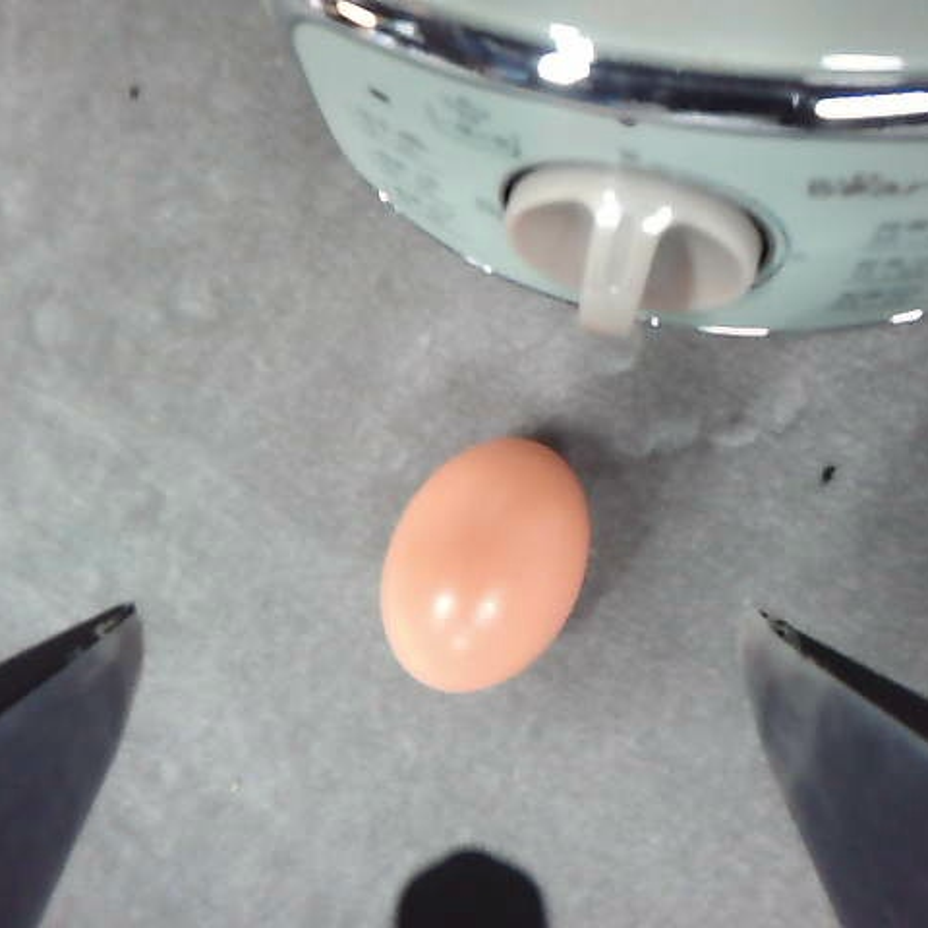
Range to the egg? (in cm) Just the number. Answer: 18.1
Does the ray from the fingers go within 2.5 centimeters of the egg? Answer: yes
